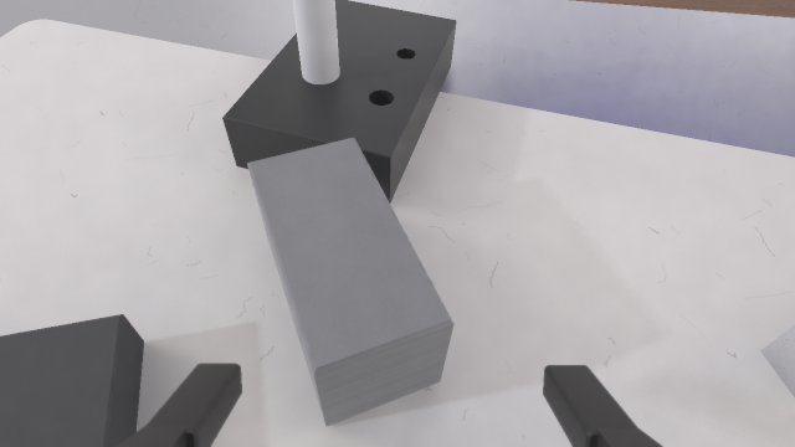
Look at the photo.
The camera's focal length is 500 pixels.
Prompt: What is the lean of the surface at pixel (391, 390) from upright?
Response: About 0°.

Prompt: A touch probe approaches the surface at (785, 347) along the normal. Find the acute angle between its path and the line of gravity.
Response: About 90°.

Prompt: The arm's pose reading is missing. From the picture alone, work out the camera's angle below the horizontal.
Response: About 50°.

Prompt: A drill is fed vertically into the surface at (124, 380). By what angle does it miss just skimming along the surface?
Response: About 0°.

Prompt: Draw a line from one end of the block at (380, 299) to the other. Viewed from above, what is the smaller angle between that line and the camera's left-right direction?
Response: About 68°.

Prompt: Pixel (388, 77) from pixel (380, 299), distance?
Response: About 5 in.

